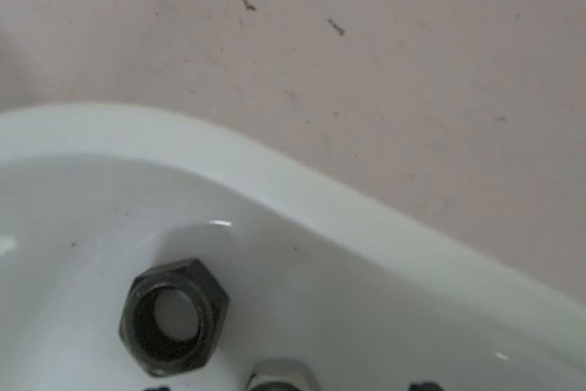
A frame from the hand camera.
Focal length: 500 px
The black nut at <176, 305> — how wide is it in reality (mm)? Reply in plain English.
Answer: Close to 21 mm.
How far does the black nut at <176, 305> lie from the point of view of this shot (mm)? Reply in plain English.
Answer: It's roughly 111 mm from the lens.
